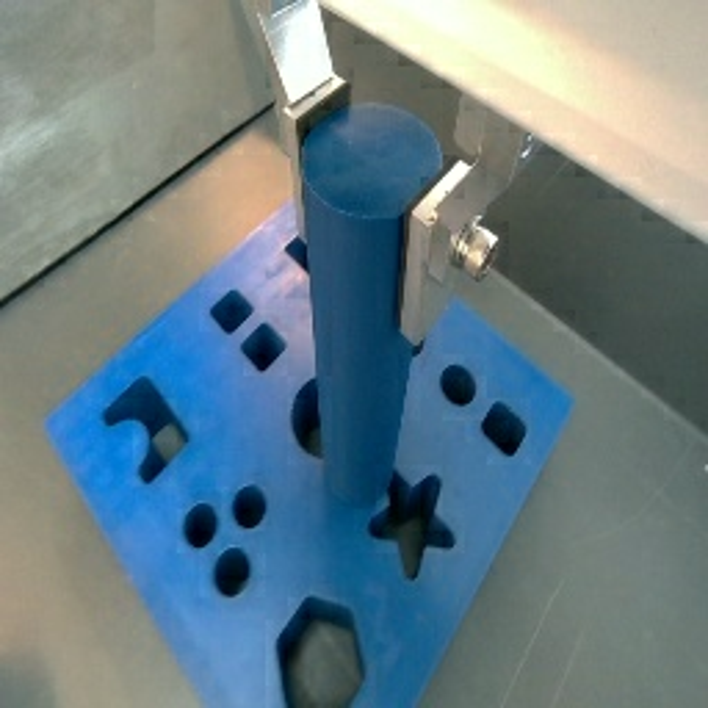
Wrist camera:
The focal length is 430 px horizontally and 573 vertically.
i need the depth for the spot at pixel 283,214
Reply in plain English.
13.0 in from the camera.
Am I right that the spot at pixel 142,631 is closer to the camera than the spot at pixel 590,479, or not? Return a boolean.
true
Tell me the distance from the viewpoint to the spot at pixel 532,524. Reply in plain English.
Depth: 11.1 in.
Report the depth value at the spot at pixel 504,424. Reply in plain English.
10.7 in or so.
